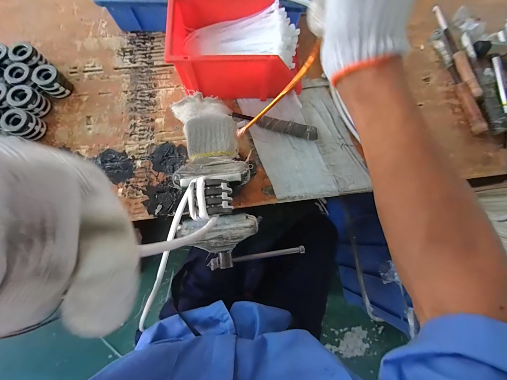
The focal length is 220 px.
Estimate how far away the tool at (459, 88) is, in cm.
49.6
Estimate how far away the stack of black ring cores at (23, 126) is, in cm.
41.0
